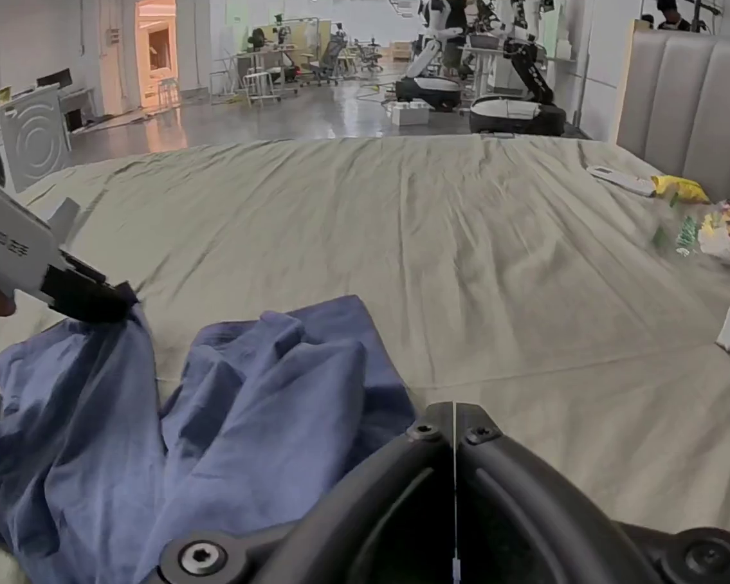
### How far does the camera sit from the surface at (x=560, y=379)?
26.0 cm

### How far does the camera sit from the surface at (x=282, y=171)?
70.7 cm

### How far does the camera sit from the surface at (x=710, y=434)?
18.2 cm

### How far does the camera sit from the surface at (x=264, y=417)?
21.1 cm

### How far does the camera sit from the surface at (x=665, y=93)?
54.1 cm

